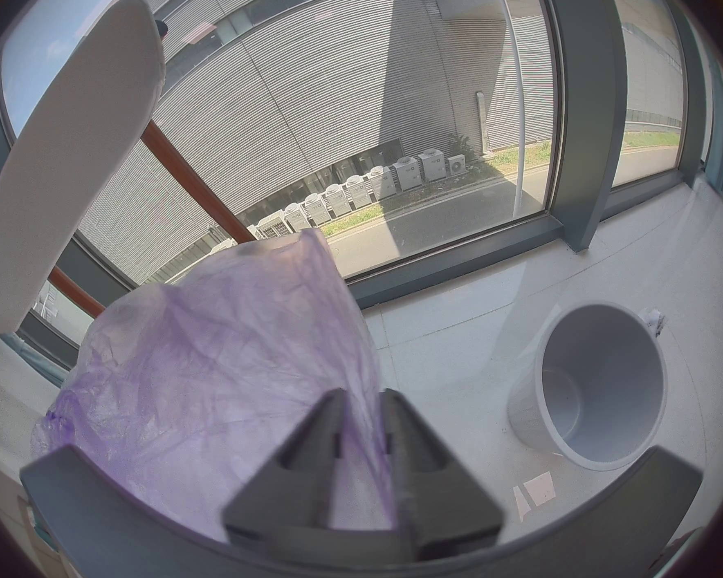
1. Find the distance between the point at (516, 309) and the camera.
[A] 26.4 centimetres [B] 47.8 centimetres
[B] 47.8 centimetres
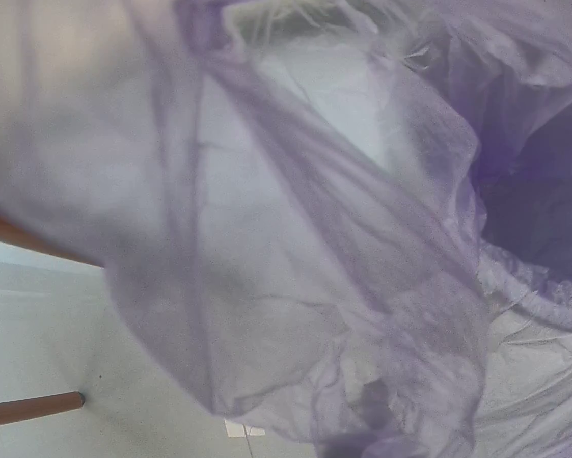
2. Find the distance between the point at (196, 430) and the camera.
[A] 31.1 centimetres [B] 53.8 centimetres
[A] 31.1 centimetres
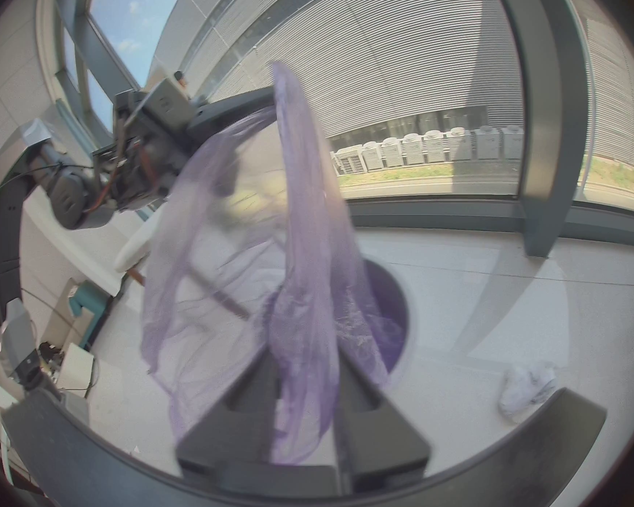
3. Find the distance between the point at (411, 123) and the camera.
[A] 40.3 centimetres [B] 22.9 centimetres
[A] 40.3 centimetres
